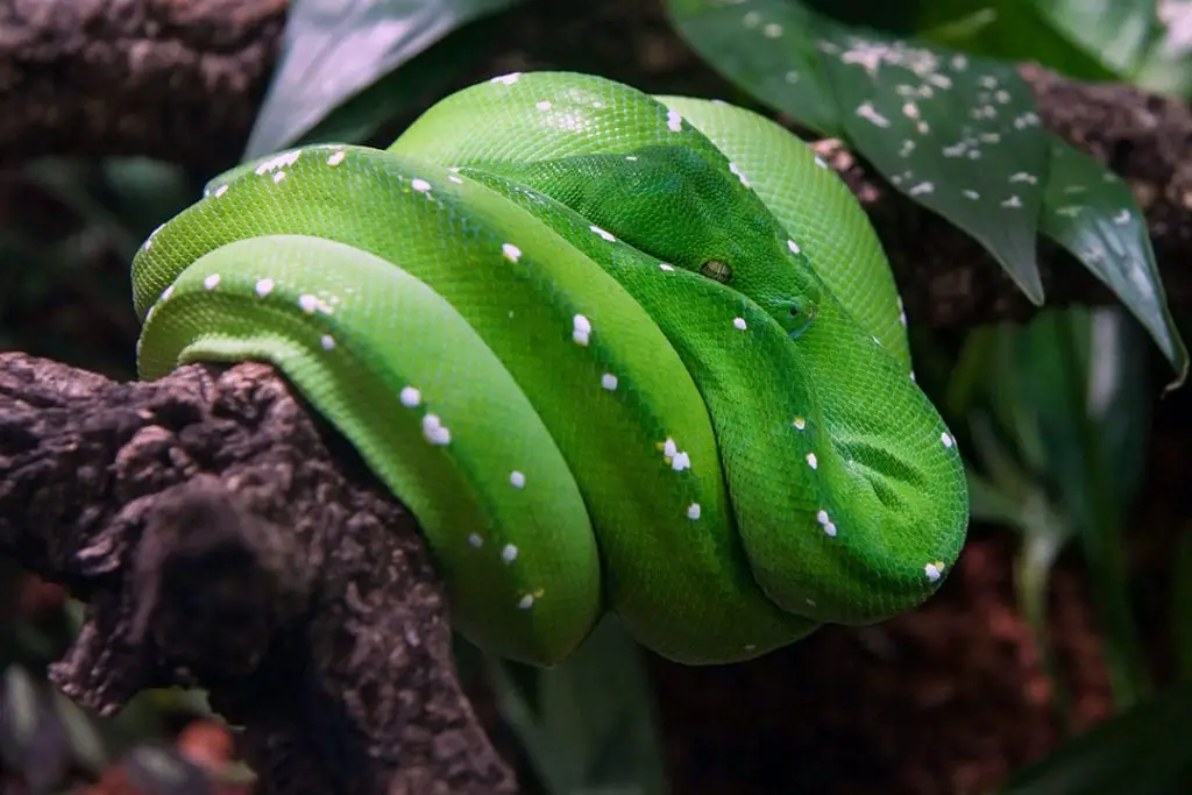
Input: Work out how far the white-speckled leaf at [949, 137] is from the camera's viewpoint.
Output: ~17.8 inches
